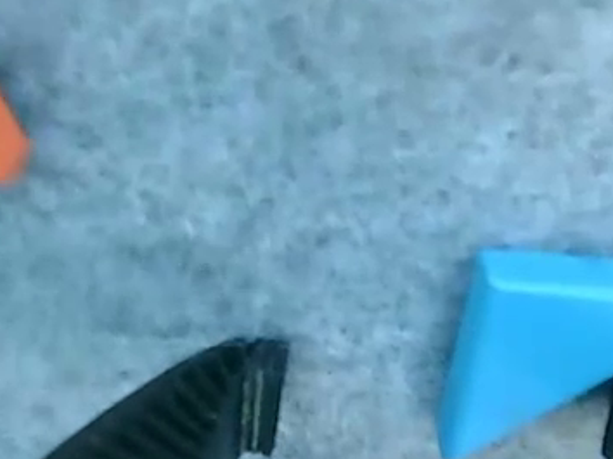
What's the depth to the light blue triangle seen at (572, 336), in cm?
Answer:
10.5 cm
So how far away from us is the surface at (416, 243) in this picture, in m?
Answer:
0.105 m
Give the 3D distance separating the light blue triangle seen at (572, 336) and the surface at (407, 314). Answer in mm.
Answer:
22 mm
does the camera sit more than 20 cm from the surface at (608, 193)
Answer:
nope
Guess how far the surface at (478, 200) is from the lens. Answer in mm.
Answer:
102 mm
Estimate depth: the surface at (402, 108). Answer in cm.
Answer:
9.5 cm
